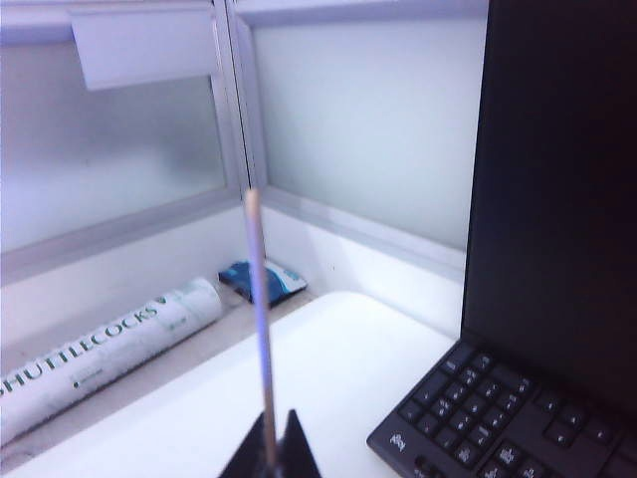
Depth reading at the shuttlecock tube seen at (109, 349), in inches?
21.3
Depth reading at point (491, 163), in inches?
12.6
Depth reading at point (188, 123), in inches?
26.7
